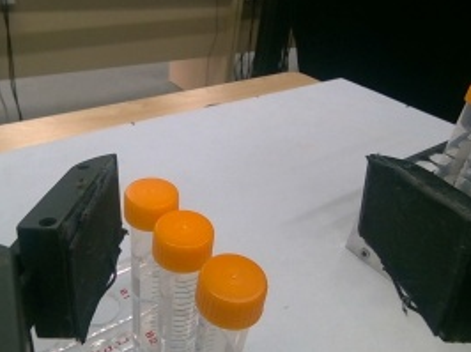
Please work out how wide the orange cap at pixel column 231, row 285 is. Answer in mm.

20 mm.

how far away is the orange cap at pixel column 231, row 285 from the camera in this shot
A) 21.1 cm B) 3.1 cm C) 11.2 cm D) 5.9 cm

C

